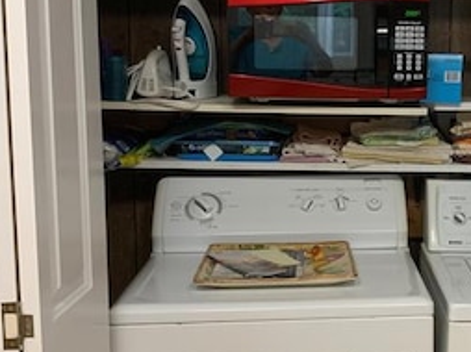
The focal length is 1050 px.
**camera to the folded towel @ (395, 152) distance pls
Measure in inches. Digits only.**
107.8

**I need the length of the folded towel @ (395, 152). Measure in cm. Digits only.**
27.9

